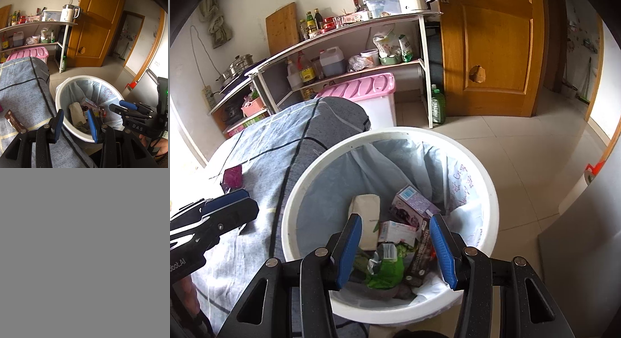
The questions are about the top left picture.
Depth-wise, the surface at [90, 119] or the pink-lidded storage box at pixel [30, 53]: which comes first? the surface at [90, 119]
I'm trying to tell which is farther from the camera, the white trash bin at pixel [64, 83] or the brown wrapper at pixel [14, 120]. the white trash bin
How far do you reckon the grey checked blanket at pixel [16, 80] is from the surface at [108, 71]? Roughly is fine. 164 centimetres
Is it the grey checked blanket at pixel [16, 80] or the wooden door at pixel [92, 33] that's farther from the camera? the wooden door
